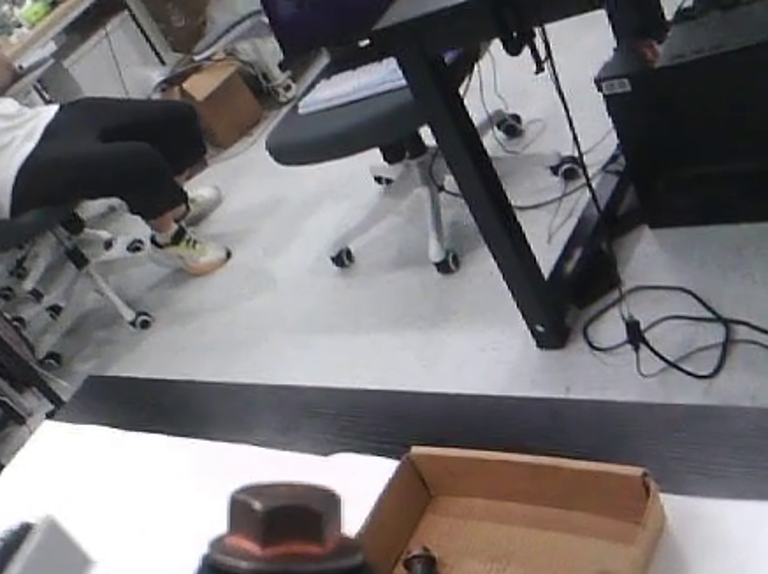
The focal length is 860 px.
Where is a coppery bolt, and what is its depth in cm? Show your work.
Location: (269, 513)
Endpoints: (231, 516), (340, 516)
Span in the image = 340 - 231 = 109 px
Physical span ~ 1.4 cm
Depth = focal length * physical span / span in the image = 860 * 1.4 / 109 = 11.0 cm
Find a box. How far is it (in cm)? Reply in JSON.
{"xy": [543, 543], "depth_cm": 50.7}
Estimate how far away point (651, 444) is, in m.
0.53
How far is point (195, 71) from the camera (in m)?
3.47
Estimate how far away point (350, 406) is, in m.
0.70
